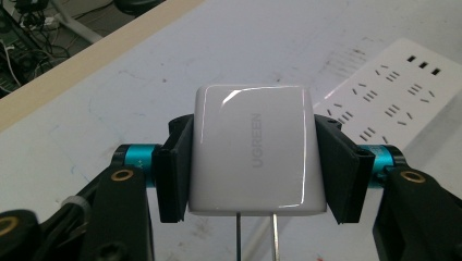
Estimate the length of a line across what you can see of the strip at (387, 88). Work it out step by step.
Actual size ~ 8.7 cm
Endpoints: (364, 66), (426, 125)
Size in the image = sqrt((426 - 364)**2 + (125 - 66)**2) = 86 px
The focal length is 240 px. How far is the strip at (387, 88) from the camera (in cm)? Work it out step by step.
Distance = focal length * actual size / size in the image = 240 * 8.7 / 86 = 24.3 cm
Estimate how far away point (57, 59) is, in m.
1.340
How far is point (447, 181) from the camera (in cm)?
22.7
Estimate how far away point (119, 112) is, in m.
0.293
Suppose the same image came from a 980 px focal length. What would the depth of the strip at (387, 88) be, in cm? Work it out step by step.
Distance = focal length * actual size / size in the image = 980 * 8.7 / 86 = 99.1 cm
